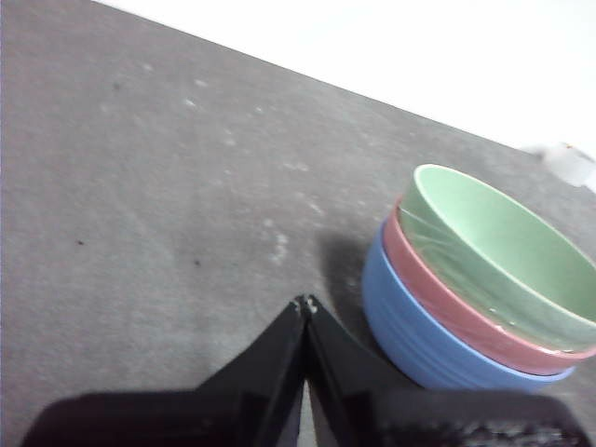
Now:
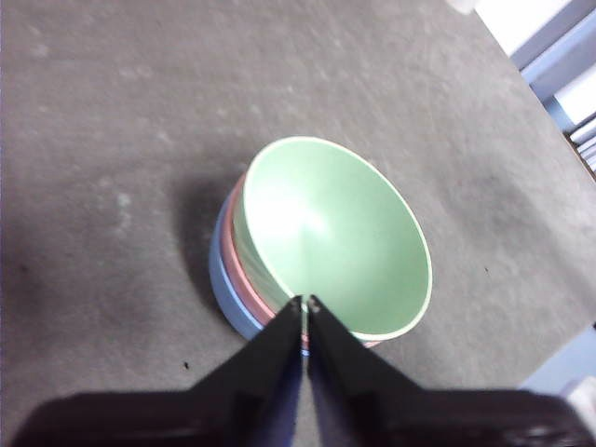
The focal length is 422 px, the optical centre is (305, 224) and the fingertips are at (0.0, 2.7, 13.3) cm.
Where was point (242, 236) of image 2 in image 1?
[422, 226]
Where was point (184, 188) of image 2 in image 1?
[331, 244]
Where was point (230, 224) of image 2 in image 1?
[397, 224]
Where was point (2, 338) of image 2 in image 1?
[169, 306]
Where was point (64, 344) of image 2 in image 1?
[221, 328]
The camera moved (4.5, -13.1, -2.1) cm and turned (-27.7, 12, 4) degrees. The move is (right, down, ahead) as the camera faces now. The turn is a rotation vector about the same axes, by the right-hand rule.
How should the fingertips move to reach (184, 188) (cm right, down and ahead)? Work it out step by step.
Match in image 1: (331, 244)
Lens distortion: small
Corrected for the turn = (331, 244) rotated by (27.7, -12, -4) degrees = (232, 27)
Parallax in y = 27 - 188 = -161 px
Pixels from centre = 27 - 224 = -197 px
Depth = (focal length × move down - pixels from centre × move ahead) / parallax = (422 × (-13.1) - (-197) × (-2.1)) / (-161) = (-5528.2 - 413.7) / (-161) = -5941.9 / (-161) = 36.9 cm
Right of the camera = (x - centre x) × depth / focal length = (184 - 305) × 36.9 / 422 = -10.6 cm
Down from the camera = (y - centre y) × depth / focal length = (188 - 224) × 36.9 / 422 = -3.1 cm
From the fingertips = (right, down, depth) - fingertips = (-10.6, -3.1, 36.9) - (0.0, 2.7, 13.3) = (-10.6, -5.8, 23.6) cm
If I closed now, would that point be between the fingertips? no
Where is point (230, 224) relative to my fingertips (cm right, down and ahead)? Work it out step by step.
Match in image 1: (397, 224)
Lens distortion: small
Corrected for the turn = (397, 224) rotated by (27.7, -12, -4) degrees = (303, 0)
Parallax in y = 0 - 224 = -224 px
Pixels from centre = 0 - 224 = -224 px
Depth = (focal length × move down - pixels from centre × move ahead) / parallax = (422 × (-13.1) - (-224) × (-2.1)) / (-224) = (-5528.2 - 470.4) / (-224) = -5998.6 / (-224) = 26.8 cm
Right of the camera = (x - centre x) × depth / focal length = (230 - 305) × 26.8 / 422 = -4.8 cm
Down from the camera = (y - centre y) × depth / focal length = (224 - 224) × 26.8 / 422 = 0.0 cm
From the fingertips = (right, down, depth) - fingertips = (-4.8, 0.0, 26.8) - (0.0, 2.7, 13.3) = (-4.8, -2.7, 13.5) cm
If I closed now, would that point be between the fingertips? no
